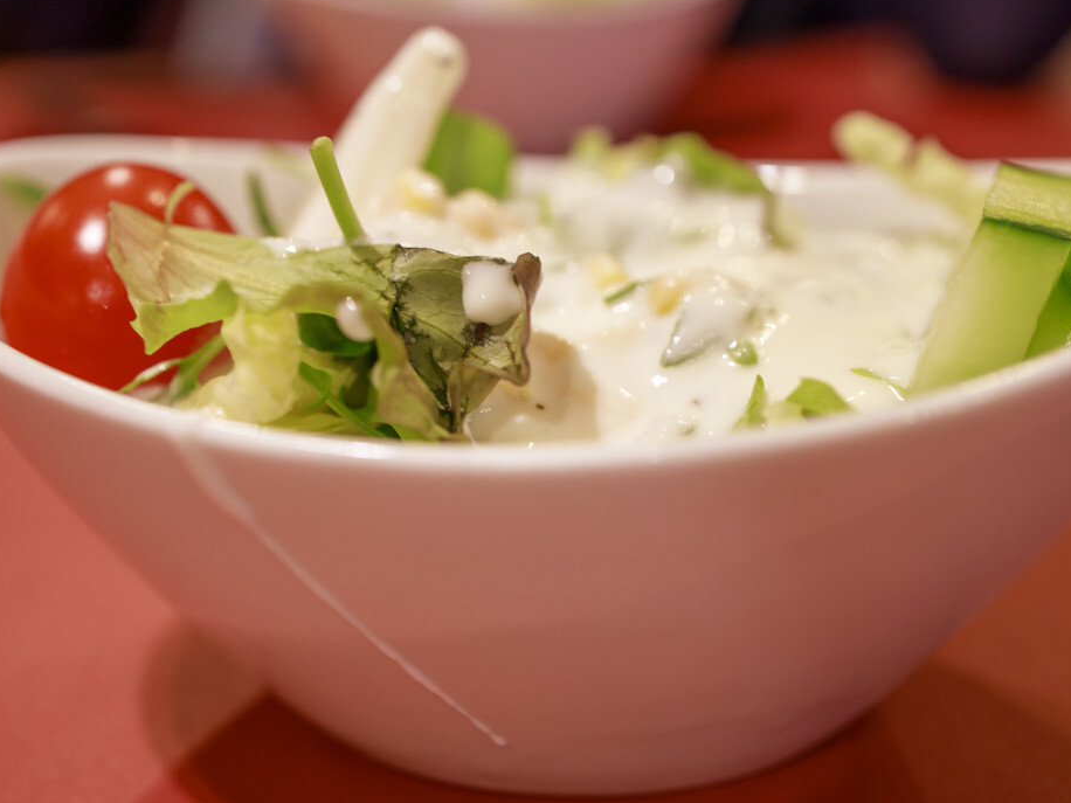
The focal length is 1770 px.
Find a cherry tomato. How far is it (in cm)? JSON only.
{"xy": [84, 277], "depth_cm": 22.0}
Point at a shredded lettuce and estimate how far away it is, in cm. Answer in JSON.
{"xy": [911, 163], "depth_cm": 27.6}
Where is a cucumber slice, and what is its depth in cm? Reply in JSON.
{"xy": [1001, 278], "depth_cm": 19.9}
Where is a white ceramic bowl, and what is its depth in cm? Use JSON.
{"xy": [589, 534], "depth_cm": 16.5}
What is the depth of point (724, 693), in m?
0.19
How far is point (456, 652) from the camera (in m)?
0.18
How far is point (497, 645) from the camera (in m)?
0.18
